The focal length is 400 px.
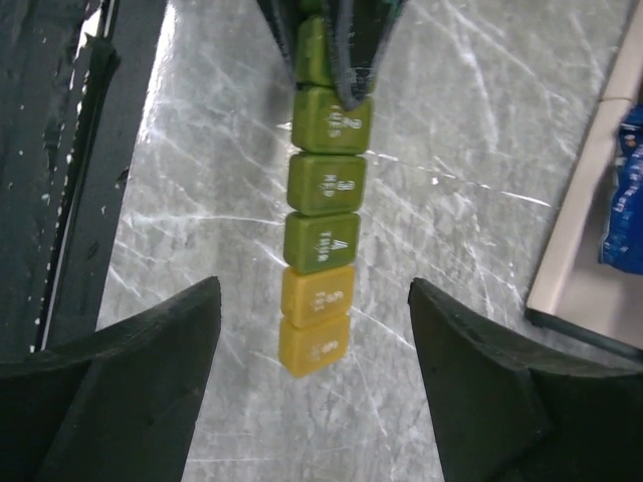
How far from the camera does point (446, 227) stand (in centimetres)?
37.6

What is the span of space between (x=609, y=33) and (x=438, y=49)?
0.676ft

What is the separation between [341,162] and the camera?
19.2 cm

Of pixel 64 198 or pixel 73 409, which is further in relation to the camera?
pixel 64 198

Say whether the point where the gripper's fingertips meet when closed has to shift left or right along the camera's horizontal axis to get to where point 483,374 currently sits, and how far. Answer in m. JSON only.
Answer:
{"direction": "right", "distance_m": 0.036}

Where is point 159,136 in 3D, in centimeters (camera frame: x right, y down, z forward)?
(-13.0, -7.9, 30.2)

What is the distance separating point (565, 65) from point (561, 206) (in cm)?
14.4

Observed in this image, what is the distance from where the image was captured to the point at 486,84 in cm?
37.7

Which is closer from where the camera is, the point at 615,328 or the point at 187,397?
the point at 187,397

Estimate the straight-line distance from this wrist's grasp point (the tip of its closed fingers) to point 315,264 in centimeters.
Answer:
5.0

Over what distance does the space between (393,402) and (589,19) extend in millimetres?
436

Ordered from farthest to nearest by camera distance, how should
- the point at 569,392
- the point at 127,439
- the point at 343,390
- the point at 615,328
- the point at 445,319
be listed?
the point at 615,328, the point at 343,390, the point at 445,319, the point at 127,439, the point at 569,392

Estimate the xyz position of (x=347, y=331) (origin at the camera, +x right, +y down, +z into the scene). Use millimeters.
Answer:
(10, 53, 228)

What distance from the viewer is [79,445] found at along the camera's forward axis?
6.7 cm

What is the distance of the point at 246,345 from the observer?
332 millimetres

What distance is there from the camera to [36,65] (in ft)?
0.900

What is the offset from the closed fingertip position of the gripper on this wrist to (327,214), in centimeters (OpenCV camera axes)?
(0.4, -3.1, 4.9)

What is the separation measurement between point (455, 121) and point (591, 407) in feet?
1.178

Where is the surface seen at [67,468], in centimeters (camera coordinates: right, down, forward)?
(-4.5, 4.0, 6.8)

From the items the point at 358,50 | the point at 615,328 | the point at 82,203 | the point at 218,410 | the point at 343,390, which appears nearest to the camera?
the point at 358,50

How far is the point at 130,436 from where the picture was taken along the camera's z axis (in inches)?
3.27

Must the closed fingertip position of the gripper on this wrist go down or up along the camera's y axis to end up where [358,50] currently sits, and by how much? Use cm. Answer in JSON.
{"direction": "up", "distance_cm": 10.0}

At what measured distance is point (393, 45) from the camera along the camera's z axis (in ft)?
1.142

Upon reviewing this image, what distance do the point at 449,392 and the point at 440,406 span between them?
0.035ft

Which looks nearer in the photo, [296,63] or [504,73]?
[296,63]

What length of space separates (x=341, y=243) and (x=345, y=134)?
5.5cm

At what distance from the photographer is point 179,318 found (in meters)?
0.108
